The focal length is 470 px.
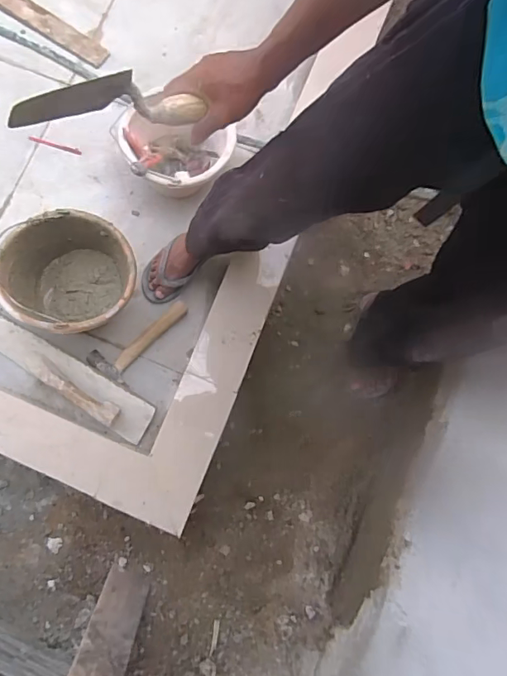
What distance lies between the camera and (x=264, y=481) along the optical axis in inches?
44.77

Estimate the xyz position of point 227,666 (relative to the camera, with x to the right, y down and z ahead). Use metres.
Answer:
(-0.071, 0.709, 1.040)

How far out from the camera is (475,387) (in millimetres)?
964

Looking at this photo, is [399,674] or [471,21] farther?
[399,674]

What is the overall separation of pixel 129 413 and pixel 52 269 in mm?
394

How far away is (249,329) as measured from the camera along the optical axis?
105.2 cm

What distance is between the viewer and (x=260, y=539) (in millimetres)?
1120

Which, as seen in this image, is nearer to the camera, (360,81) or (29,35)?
(360,81)

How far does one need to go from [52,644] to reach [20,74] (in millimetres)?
1400

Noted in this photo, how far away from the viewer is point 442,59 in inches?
19.93

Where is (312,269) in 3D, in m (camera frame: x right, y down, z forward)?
(0.129, -0.178, 1.265)

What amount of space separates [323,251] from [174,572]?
864mm

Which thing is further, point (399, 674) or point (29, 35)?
point (29, 35)

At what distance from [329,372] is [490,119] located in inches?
33.11

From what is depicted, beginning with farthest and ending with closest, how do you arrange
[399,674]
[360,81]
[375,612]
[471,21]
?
[375,612] → [399,674] → [360,81] → [471,21]

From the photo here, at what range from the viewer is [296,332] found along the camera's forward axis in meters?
1.21

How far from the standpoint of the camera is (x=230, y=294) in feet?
3.46

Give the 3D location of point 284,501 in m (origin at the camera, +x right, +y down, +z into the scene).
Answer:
(0.052, 0.376, 1.137)

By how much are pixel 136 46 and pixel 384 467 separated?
1216 millimetres

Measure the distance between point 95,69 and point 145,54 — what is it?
0.14 meters

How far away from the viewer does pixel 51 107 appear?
46.1cm

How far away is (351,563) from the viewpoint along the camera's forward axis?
3.566ft

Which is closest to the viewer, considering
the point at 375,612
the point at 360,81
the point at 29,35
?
the point at 360,81
